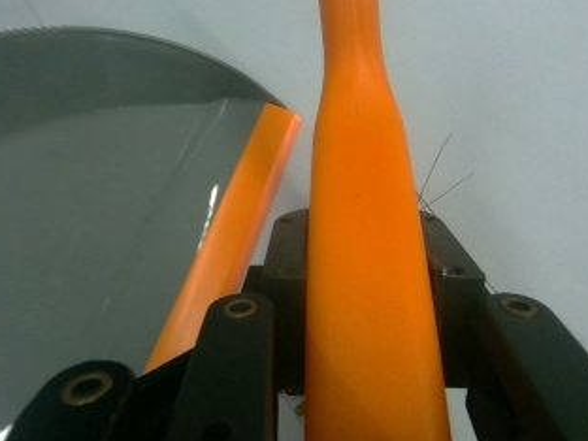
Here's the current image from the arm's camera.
| closer to camera (the point at 343,215 vs the point at 581,206) | the point at 343,215 |
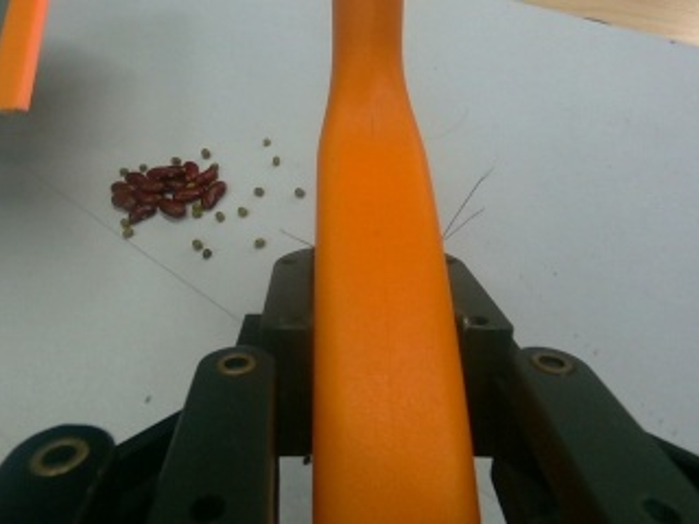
| closer to camera (the beans at 164,191 vs the point at 173,313) | the point at 173,313 |
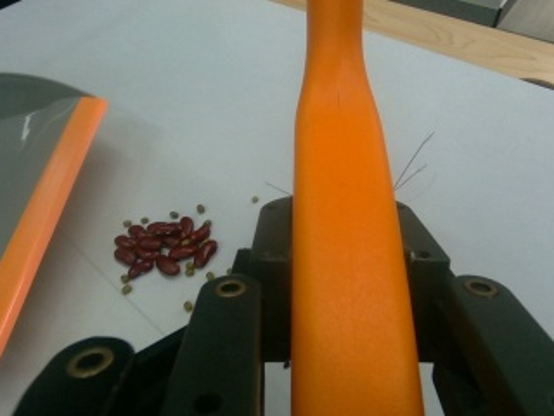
| closer to camera (the point at 215,25 vs the beans at 165,247) | the beans at 165,247 |
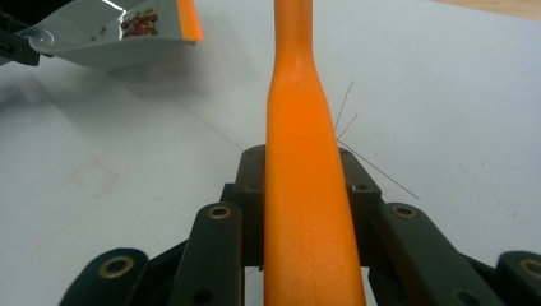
| closer to camera (the point at 147,138 vs the point at 373,254) | the point at 373,254 |
